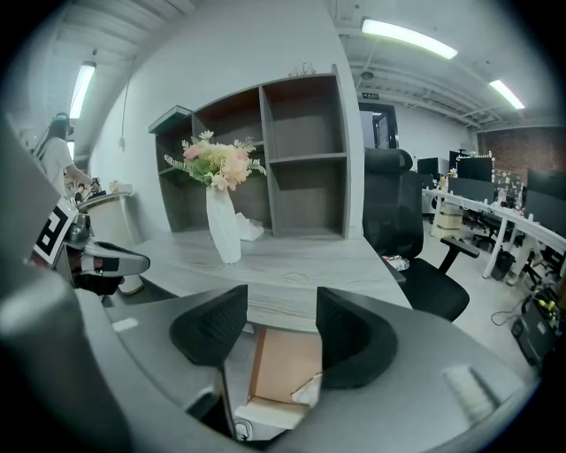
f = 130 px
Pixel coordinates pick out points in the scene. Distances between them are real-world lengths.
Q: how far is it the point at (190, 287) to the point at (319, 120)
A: ~670 millimeters
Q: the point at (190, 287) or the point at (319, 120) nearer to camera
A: the point at (190, 287)
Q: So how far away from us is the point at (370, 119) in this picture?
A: ~2398 millimeters
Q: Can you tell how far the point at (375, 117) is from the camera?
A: ~2328 millimeters
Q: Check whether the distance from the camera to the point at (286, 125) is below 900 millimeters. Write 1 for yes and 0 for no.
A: 1
